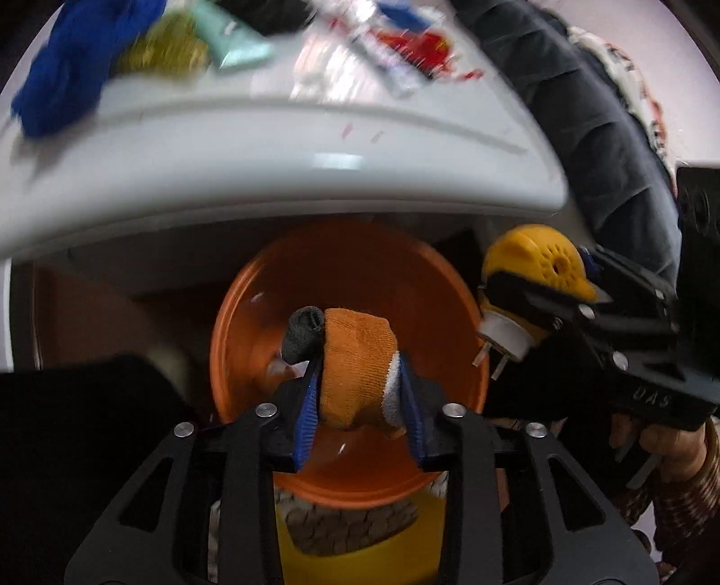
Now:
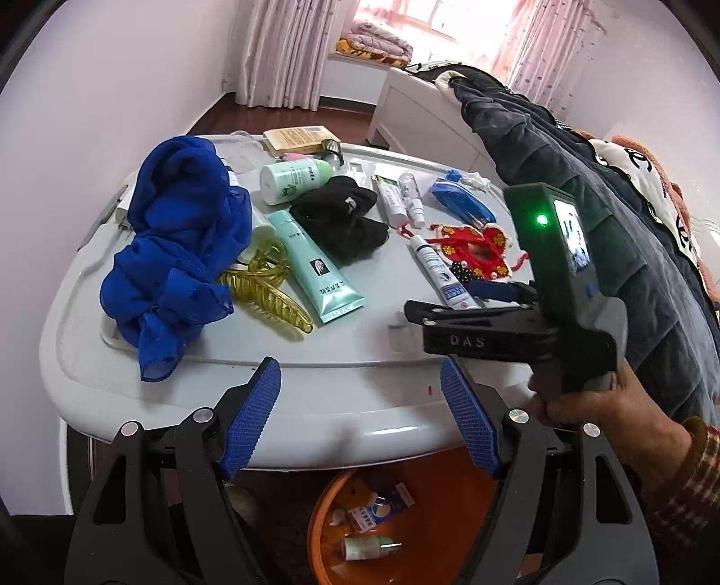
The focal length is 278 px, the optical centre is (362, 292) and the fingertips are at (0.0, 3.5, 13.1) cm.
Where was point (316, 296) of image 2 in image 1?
[219, 51]
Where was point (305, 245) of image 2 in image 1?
[217, 17]
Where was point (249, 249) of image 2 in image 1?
[158, 24]
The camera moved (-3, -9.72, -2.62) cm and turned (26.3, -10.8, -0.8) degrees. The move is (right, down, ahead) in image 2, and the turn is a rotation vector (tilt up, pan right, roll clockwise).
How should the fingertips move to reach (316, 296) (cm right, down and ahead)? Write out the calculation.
Same point in image 1: (219, 51)
Lens distortion: too large to triangulate
Estimated depth ≈ 21.2 cm
Right of the camera = (x − centre x) × depth / focal length = (316 − 362) × 21.2 / 278 = -3.5 cm
Down from the camera = (y − centre y) × depth / focal length = (296 − 292) × 21.2 / 278 = 0.3 cm
Offset = (right, down, depth) − fingertips = (-3.5, 0.3, 21.2) − (0.0, 3.5, 13.1) = (-3.5, -3.2, 8.1) cm
Would the fingertips close on that exact spot? no
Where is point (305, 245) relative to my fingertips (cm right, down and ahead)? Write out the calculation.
Same point in image 1: (217, 17)
Lens distortion: too large to triangulate
Estimated depth ≈ 23.1 cm
Right of the camera = (x − centre x) × depth / focal length = (305 − 362) × 23.1 / 278 = -4.7 cm
Down from the camera = (y − centre y) × depth / focal length = (245 − 292) × 23.1 / 278 = -3.9 cm
Offset = (right, down, depth) − fingertips = (-4.7, -3.9, 23.1) − (0.0, 3.5, 13.1) = (-4.7, -7.4, 10.0) cm
Would the fingertips close on that exact spot? no
